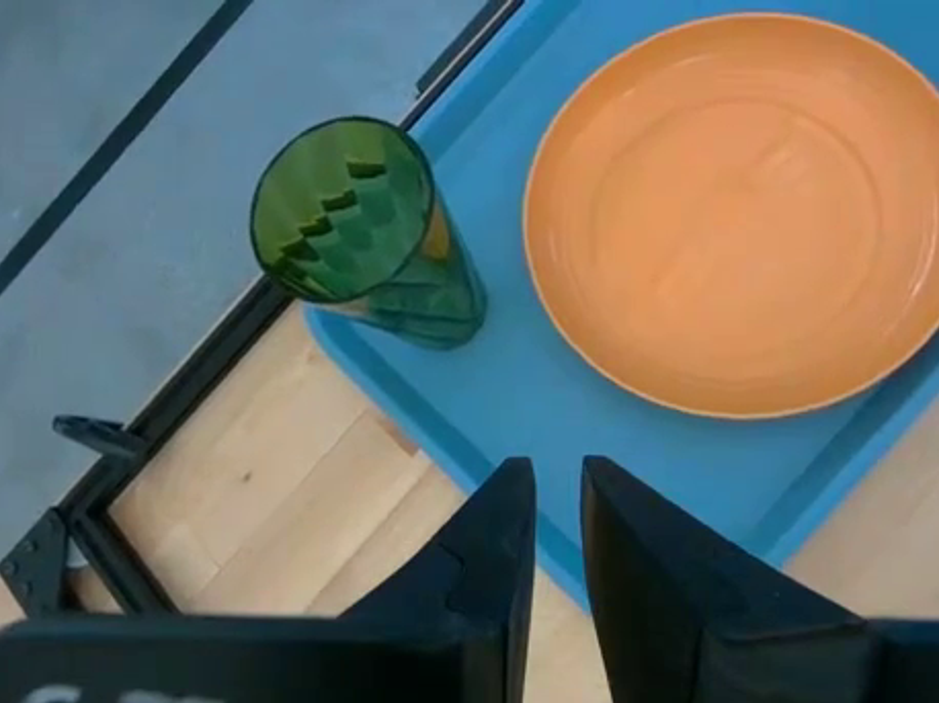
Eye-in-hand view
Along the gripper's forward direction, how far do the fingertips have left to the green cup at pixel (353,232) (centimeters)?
26.4 cm
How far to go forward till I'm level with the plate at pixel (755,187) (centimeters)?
32.2 cm
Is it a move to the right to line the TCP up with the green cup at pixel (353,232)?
no
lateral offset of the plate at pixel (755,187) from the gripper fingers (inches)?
right: 5.9 in
